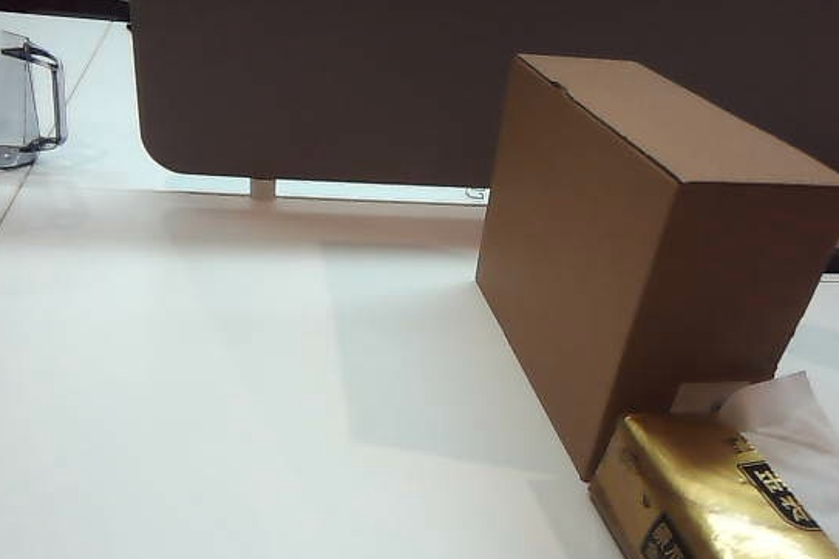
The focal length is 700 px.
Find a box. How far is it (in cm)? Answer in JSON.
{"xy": [658, 237], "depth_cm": 30.6}
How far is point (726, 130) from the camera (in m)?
0.362
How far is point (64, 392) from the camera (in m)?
0.393
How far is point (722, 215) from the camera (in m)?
0.303
